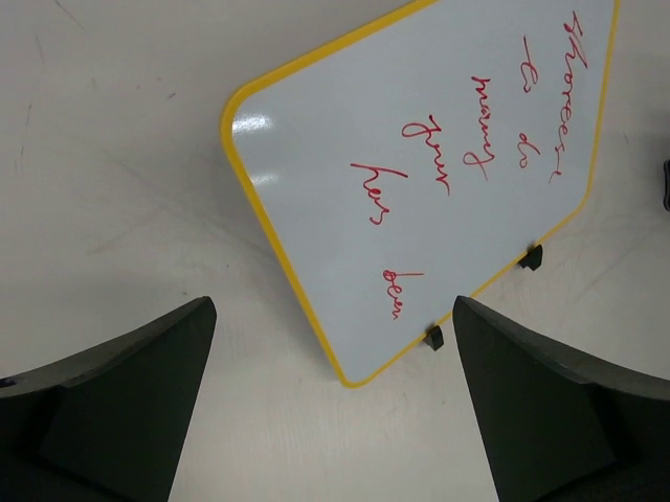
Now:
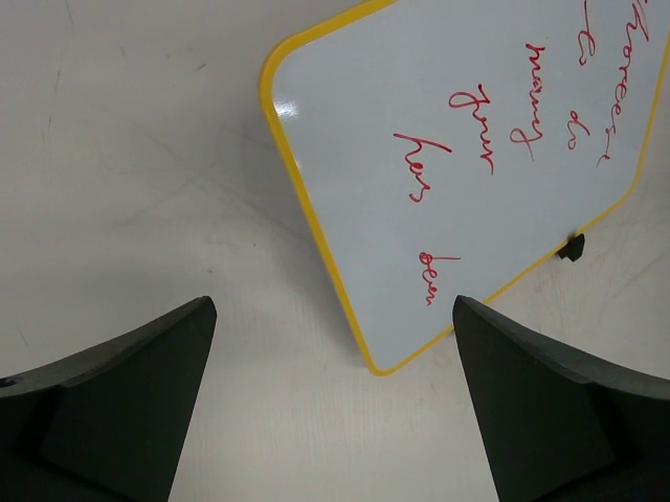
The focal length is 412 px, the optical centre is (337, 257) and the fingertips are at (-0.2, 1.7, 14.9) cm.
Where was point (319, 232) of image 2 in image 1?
[284, 257]
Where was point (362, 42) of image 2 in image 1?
[316, 84]
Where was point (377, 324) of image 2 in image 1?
[346, 339]
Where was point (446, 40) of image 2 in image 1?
[395, 77]
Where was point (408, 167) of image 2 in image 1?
[367, 193]
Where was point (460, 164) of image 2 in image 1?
[417, 188]
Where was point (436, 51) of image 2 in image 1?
[386, 88]
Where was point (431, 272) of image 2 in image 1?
[396, 288]
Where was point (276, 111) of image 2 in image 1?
[236, 148]
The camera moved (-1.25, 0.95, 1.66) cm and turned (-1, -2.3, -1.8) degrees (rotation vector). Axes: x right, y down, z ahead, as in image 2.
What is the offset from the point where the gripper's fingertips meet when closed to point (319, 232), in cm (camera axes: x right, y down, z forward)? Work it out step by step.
In image 1: (284, 257)
Lens distortion: small
With the camera's turn undone = (284, 257) rotated by (1, 2.3, 1.8) degrees = (301, 248)
Shift in x = 301 - 319 = -18 px
Pixels from centre = 301 - 337 = -36 px
Depth = (focal length * move right - pixels from centre * move ahead) / shift = (412 * (-1.25) - (-36) * 1.66) / (-18) = (-515 - (-59.76)) / (-18) = -455.24 / (-18) = 25.3 cm
Right of the camera = (x - centre x) * depth / focal length = (319 - 337) * 25.3 / 412 = -1.1 cm
Down from the camera = (y - centre y) * depth / focal length = (232 - 257) * 25.3 / 412 = -1.5 cm
From the fingertips = (right, down, depth) - fingertips = (-1.1, -1.5, 25.3) - (-0.2, 1.7, 14.9) = (-0.9, -3.2, 10.4) cm
Between the fingers? no
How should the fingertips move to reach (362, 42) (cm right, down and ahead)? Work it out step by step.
In image 1: (316, 84)
Lens distortion: small
With the camera's turn undone = (316, 84) rotated by (1, 2.3, 1.8) degrees = (338, 75)
Shift in y = 75 - 42 = 33 px
Pixels from centre = 75 - 257 = -182 px
Depth = (focal length * move down - pixels from centre * move ahead) / shift = (412 * 0.95 - (-182) * 1.66) / 33 = (391.4 - (-302.12)) / 33 = 693.52 / 33 = 21.0 cm
Right of the camera = (x - centre x) * depth / focal length = (362 - 337) * 21.0 / 412 = 1.3 cm
Down from the camera = (y - centre y) * depth / focal length = (42 - 257) * 21.0 / 412 = -11.0 cm
From the fingertips = (right, down, depth) - fingertips = (1.3, -11.0, 21.0) - (-0.2, 1.7, 14.9) = (1.5, -12.7, 6.1) cm
Between the fingers? no
